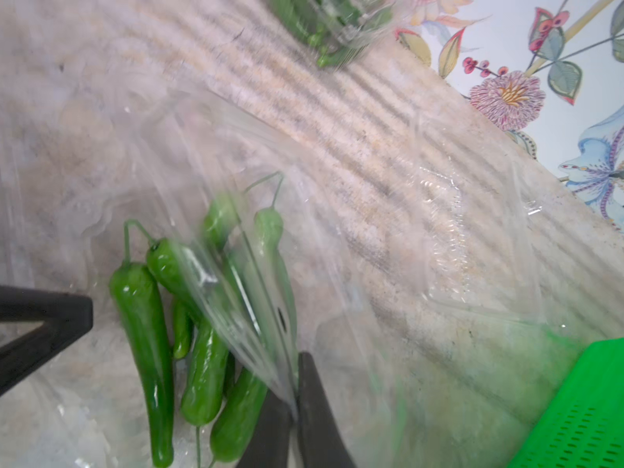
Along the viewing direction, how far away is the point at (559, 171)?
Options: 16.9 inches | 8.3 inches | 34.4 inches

16.9 inches

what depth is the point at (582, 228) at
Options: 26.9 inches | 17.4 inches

17.4 inches

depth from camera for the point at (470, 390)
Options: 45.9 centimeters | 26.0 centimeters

26.0 centimeters

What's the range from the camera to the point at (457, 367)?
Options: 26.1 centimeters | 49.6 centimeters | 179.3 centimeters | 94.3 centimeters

26.1 centimeters

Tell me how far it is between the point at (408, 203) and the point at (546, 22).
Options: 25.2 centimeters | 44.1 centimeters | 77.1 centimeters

25.2 centimeters

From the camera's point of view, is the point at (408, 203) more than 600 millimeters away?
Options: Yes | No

No

